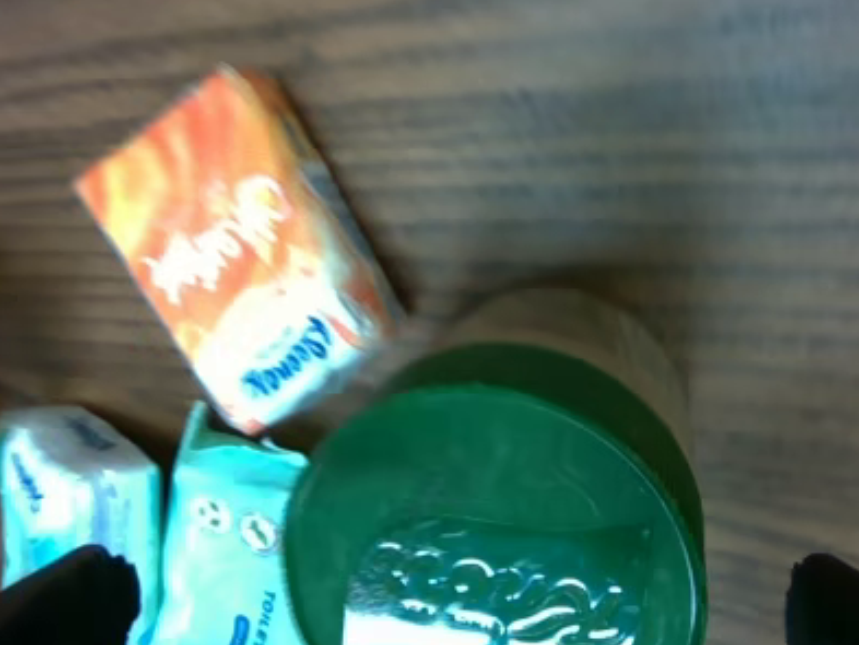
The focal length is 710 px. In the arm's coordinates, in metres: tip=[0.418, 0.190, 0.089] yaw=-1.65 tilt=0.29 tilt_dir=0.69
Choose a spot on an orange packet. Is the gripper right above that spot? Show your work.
Orange packet: pixel (213, 200)
Spot straight below the gripper: (487, 546)
Offset right in the picture ≈ -0.076 m
Offset up in the picture ≈ 0.047 m
Picture right, in the arm's axes = (cos(yaw), sin(yaw)) = (cos(-1.65), sin(-1.65)) = (-0.079, -0.997)
Picture up, in the arm's axes = (-sin(yaw), cos(yaw)) = (0.997, -0.079)
Move = offset right × picture right + offset up × picture up = -0.076 × (-0.079, -0.997) + 0.047 × (0.997, -0.079) = (0.053, 0.072) m
Goal = tip + move = (0.418, 0.190) + (0.053, 0.072) = (0.471, 0.262) m
Distance to move = √(0.053² + 0.072²) = 0.089 m
Lined up (within 0.02 m)? 0.089 ≥ 0.02, so no
